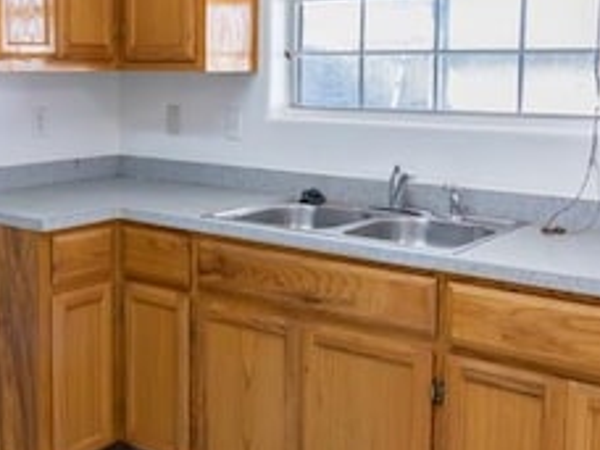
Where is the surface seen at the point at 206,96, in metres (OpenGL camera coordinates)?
(-0.38, 0.52, -3.49)

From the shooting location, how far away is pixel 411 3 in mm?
3095

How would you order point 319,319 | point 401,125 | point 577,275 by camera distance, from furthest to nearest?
point 401,125, point 319,319, point 577,275

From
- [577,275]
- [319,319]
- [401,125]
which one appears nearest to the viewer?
[577,275]

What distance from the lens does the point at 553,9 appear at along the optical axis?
2.84 m

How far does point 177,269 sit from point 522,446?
3.79 feet

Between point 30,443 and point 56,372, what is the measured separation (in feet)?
0.83

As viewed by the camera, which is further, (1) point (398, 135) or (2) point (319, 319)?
(1) point (398, 135)

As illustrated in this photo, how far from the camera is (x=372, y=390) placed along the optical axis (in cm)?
252

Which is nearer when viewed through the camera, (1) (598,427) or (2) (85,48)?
(1) (598,427)

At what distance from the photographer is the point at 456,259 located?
2.31 meters

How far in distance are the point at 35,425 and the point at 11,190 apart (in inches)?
35.9

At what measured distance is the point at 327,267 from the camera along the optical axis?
2.53 metres

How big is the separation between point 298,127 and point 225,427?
1120mm

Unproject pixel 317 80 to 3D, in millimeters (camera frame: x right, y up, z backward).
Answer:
(56, 552, -3350)

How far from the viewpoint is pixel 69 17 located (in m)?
3.08

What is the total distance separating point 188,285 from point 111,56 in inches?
39.5

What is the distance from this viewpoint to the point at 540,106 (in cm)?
289

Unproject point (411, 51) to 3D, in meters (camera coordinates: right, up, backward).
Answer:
(0.38, 0.61, -3.12)

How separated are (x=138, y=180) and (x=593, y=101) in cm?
180

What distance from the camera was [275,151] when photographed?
11.0 ft

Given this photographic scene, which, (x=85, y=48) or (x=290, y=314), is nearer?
(x=290, y=314)

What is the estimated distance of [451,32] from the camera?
3028 mm
